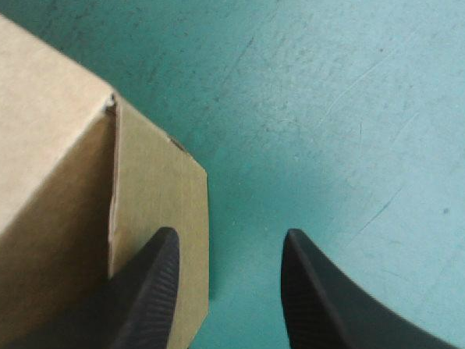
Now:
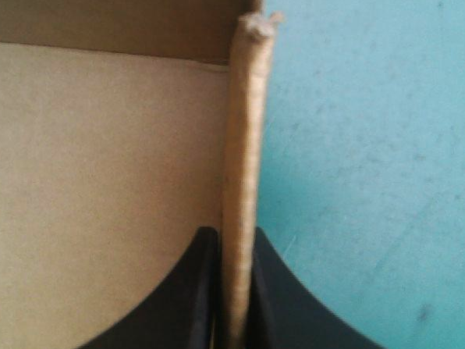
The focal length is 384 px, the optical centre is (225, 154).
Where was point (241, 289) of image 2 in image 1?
moved
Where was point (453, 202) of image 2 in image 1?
out of view
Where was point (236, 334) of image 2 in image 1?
moved
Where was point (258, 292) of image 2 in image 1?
on the gripper
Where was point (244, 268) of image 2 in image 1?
moved
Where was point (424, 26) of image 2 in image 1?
out of view
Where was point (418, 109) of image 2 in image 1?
out of view
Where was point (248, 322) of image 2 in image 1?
on the gripper
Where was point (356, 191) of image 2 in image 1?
out of view
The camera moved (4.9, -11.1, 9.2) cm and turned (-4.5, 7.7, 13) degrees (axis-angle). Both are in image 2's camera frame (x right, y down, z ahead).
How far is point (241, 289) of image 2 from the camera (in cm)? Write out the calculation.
Match in image 1: it moved, so can't triangulate
Estimated depth: about 9.2 cm
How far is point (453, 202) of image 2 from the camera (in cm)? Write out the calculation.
Match in image 1: out of view, so can't triangulate
Estimated depth: about 17.5 cm
